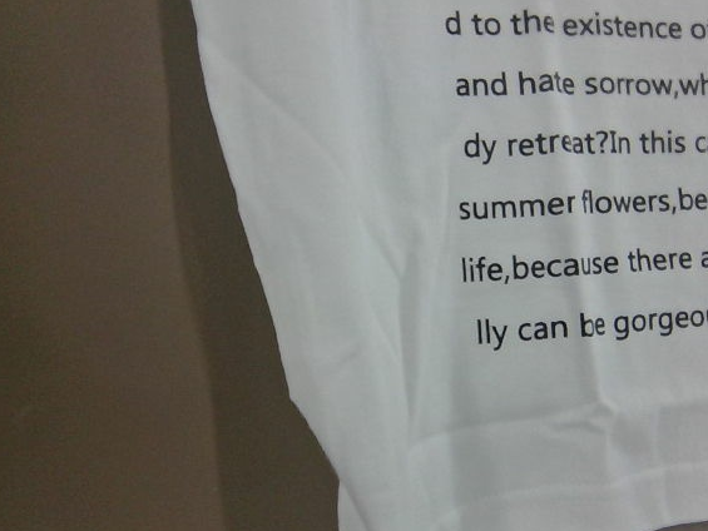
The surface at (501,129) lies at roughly 21.8 cm from the camera.
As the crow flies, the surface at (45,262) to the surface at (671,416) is 23.3 cm.
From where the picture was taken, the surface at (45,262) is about 18.8 cm away.
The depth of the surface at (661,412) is 22.4 cm.
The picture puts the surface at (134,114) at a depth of 19.6 cm.
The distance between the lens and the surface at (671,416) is 22.5 cm.
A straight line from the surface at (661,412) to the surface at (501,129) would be 12.5 cm long.
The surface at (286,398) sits 20.0 cm from the camera.
